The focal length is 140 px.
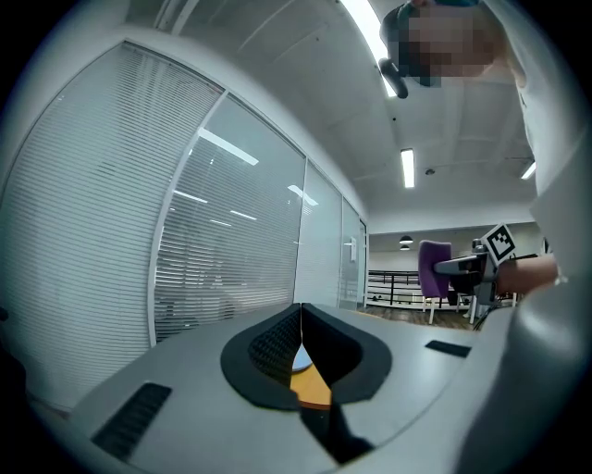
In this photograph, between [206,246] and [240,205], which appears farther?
[240,205]

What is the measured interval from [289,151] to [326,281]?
166.0 cm

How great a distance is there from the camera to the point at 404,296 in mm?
3189

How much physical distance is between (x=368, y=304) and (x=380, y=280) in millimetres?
771

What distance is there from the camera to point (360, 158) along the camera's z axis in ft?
9.74

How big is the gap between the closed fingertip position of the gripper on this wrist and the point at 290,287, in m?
1.24

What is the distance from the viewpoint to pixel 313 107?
74.87 inches

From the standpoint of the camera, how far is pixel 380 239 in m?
4.91

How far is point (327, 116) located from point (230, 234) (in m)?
2.66

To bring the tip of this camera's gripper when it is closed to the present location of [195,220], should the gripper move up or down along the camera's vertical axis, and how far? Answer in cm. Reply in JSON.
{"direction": "up", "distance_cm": 14.3}

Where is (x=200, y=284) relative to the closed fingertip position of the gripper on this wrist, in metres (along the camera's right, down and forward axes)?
(-0.570, 0.228, 0.583)

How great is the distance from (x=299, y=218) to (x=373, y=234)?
337.1cm

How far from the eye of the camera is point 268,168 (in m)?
1.14

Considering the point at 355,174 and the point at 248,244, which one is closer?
the point at 248,244

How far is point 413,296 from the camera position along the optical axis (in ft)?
10.03

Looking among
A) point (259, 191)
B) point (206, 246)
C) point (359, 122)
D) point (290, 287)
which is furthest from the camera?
point (359, 122)

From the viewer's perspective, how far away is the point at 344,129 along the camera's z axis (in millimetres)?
2271

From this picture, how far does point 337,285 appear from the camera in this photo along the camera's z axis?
2054 mm

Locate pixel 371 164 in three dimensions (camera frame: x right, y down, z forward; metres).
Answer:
(1.870, -1.819, 3.069)

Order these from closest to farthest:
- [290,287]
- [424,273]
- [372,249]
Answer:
1. [424,273]
2. [290,287]
3. [372,249]

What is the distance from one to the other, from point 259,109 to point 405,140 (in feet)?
9.91

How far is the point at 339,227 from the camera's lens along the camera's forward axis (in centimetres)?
224.6

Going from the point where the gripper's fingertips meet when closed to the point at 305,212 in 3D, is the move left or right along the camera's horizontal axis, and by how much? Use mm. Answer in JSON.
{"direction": "right", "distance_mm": 85}

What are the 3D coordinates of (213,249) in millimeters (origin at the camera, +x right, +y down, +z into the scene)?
(-512, 81, 775)

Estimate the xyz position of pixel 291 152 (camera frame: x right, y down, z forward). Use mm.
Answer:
(-60, -923, 1401)

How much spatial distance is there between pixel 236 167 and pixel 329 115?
2269 millimetres
